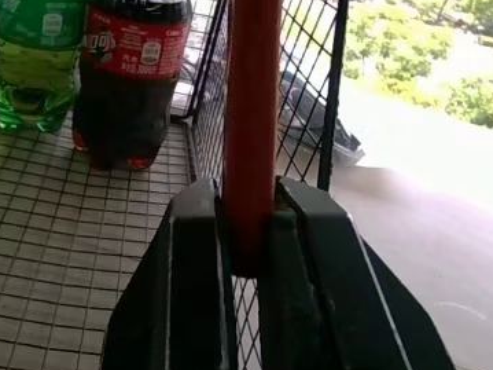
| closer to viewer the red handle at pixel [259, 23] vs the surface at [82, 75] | the red handle at pixel [259, 23] |
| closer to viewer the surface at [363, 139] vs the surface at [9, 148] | the surface at [9, 148] |
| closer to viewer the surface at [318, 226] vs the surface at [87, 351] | the surface at [318, 226] |
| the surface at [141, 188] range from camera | 332 mm |
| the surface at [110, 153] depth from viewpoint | 335 mm |
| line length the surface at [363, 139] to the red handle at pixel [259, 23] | 491 mm |
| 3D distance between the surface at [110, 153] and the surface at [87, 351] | 146 mm |
